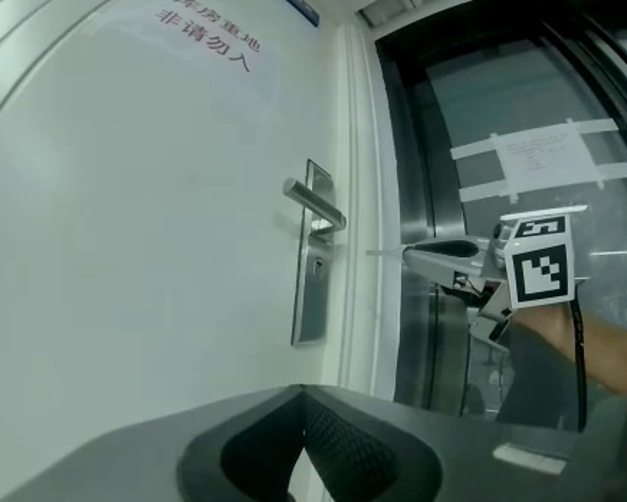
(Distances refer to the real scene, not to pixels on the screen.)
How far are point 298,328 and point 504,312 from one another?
0.27m

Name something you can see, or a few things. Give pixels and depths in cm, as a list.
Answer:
- plate (308, 284): 34.7 cm

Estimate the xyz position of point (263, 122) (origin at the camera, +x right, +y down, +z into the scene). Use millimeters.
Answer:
(-80, -216, 338)

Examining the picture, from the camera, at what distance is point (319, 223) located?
1.248 ft

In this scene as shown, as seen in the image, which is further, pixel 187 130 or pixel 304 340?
pixel 304 340

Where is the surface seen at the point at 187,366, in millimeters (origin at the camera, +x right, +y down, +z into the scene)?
(-142, 126, 199)

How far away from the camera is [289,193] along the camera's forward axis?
0.28 metres

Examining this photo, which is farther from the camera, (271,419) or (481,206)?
(481,206)

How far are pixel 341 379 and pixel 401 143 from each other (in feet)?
2.64

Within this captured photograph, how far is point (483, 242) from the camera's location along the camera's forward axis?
22.8cm

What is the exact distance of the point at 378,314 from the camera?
419 millimetres

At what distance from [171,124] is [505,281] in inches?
15.88

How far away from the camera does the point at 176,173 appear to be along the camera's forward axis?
22.6cm

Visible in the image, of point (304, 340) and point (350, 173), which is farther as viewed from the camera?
point (350, 173)

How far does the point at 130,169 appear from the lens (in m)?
0.19

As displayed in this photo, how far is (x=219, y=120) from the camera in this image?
27.7 cm

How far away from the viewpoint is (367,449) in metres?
0.06

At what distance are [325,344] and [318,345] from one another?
0.02 meters
